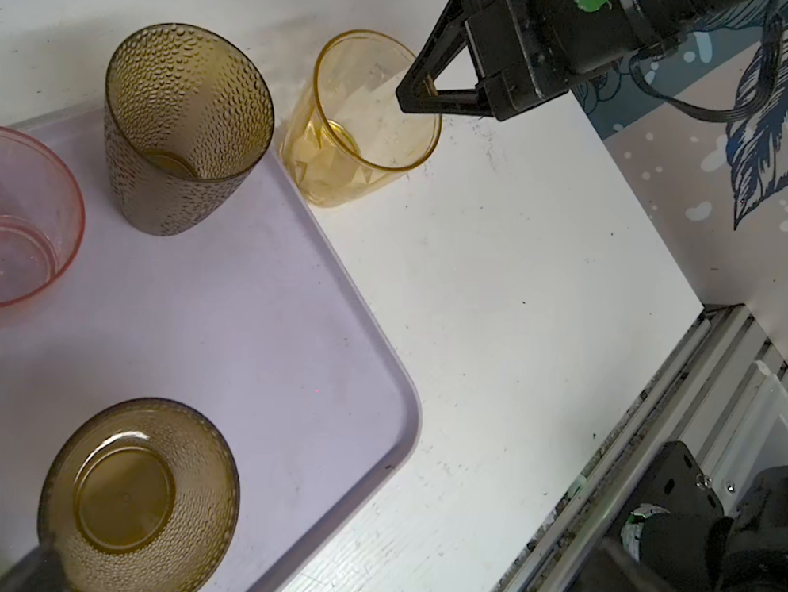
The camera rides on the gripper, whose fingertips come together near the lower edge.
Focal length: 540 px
(1) Looking at the image, how far left or right of the fingertips is the tray seen at x=223, y=317? Use a full sentence.
Solution: Relative to the jaws, the side-to-side position of the tray seen at x=223, y=317 is 2.2 inches to the left.
(2) How much distance separates the camera from the tray seen at x=223, y=317? Use a full sentence.
Solution: The range from the camera to the tray seen at x=223, y=317 is 12.7 inches.
